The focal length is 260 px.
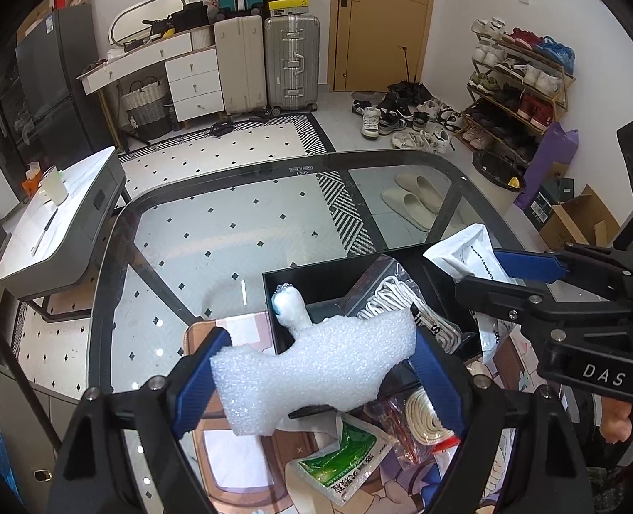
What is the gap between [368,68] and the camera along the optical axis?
1.761 metres

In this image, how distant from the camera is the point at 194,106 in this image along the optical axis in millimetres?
1357

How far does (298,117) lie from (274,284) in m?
1.625

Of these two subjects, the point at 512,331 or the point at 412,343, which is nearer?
the point at 412,343

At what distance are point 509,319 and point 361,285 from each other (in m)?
0.160

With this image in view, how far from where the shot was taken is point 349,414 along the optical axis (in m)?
0.202

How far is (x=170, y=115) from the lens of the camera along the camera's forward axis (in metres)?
1.391

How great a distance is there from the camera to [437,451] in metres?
0.164

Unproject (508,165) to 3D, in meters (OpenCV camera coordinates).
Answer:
(0.799, -0.387, 0.791)

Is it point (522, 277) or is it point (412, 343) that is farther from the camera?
point (522, 277)

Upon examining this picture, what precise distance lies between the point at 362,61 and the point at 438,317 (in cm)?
231.2

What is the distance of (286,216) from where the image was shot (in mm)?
958

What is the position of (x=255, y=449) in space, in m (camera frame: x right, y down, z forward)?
(-0.057, 0.175, 0.179)

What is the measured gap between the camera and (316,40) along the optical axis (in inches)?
46.00

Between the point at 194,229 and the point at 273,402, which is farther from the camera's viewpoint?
the point at 194,229

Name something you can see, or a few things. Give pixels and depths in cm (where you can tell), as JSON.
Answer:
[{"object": "printed mat", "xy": [238, 453], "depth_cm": 17.5}, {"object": "green sachet", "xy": [343, 461], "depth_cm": 16.3}, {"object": "white plush toy", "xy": [290, 308], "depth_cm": 20.1}, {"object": "glass table", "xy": [238, 225]}]

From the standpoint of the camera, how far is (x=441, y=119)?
1.564m

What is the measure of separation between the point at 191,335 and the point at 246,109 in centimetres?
168.4
